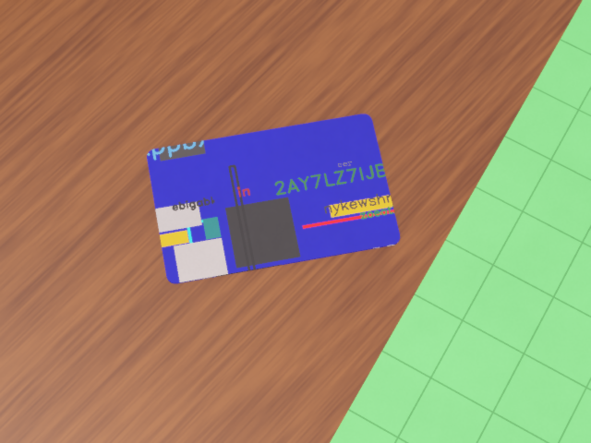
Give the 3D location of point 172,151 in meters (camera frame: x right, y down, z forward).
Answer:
(-0.046, -0.026, 0.466)

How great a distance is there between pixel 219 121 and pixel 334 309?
0.09m

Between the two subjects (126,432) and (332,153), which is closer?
(126,432)

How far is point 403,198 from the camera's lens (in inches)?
18.14

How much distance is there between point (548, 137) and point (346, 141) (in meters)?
0.08

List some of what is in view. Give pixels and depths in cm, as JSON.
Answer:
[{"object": "card", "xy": [271, 198], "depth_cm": 45.9}]

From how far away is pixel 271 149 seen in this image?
467 millimetres

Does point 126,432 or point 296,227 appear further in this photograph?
point 296,227

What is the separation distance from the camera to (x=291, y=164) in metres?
0.46

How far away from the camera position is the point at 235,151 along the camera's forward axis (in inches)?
18.35

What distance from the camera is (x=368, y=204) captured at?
45.9 cm

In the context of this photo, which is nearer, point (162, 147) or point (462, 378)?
point (462, 378)

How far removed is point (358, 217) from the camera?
45.7cm

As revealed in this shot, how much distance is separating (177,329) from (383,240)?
0.266ft

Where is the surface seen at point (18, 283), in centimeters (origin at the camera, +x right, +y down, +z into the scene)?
(-9.9, 2.2, 44.6)

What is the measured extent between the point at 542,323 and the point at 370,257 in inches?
2.58

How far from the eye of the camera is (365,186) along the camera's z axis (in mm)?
461

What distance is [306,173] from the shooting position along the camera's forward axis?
0.46 m
